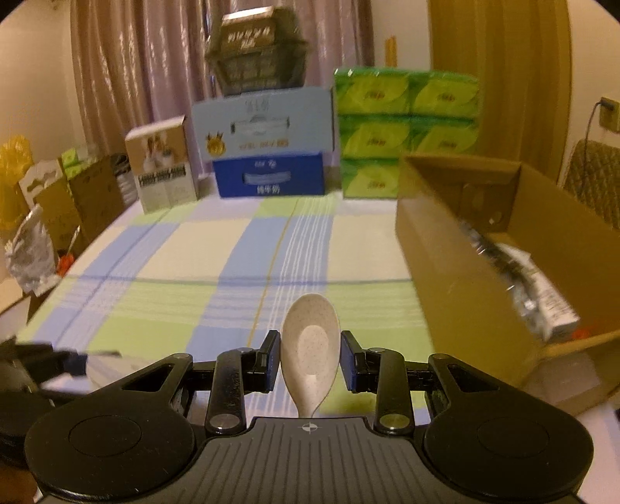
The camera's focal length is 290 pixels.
<question>is the camera less than 10 inches away from point 143,163</question>
<answer>no</answer>
<question>I want to know how far point 290,341 is from point 533,191. (Unit: inches) Round it.</question>
<answer>16</answer>
<question>In this picture, how far from the camera is point 248,103 in inches? Round it.</question>
<answer>18</answer>
<question>Depth of point 290,341 from the viewer in inches? Round it.</question>
<answer>5</answer>
